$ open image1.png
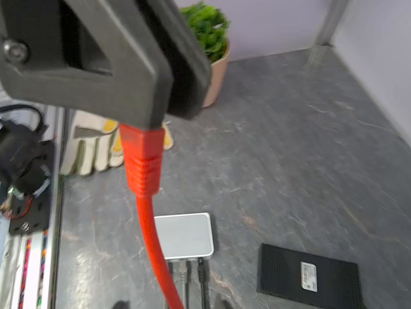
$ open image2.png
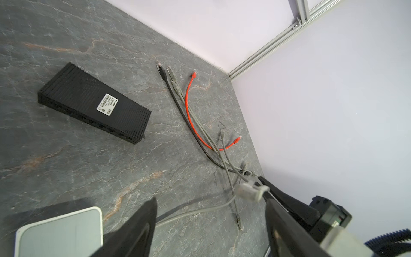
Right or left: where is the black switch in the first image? Right.
